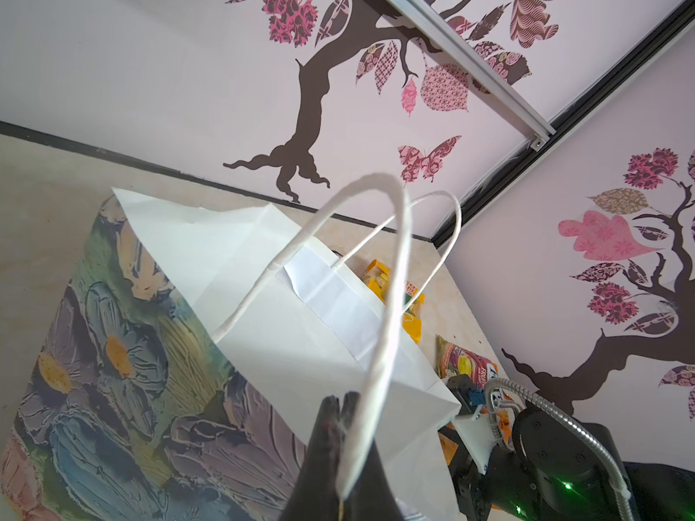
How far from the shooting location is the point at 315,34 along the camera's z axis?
0.464 meters

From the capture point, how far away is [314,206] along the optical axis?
743 millimetres

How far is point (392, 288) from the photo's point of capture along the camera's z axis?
0.089 metres

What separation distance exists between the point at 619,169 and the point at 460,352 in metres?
0.549

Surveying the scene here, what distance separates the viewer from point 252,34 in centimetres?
43.4

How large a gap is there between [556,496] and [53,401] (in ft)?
1.263

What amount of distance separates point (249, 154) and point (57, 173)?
29.6 cm

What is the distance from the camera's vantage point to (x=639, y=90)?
677 mm

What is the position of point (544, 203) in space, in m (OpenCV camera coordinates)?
(0.534, -0.146, 0.804)

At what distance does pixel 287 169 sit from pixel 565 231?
2.343ft

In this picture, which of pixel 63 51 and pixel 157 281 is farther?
pixel 63 51

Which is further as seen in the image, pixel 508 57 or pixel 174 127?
pixel 508 57

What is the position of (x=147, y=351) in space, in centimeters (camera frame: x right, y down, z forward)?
(-9.3, 4.0, 13.4)

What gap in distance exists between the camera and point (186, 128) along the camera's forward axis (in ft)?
1.633

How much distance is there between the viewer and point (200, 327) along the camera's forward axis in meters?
0.121

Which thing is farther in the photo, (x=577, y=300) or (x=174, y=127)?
(x=577, y=300)

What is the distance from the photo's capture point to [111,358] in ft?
0.478
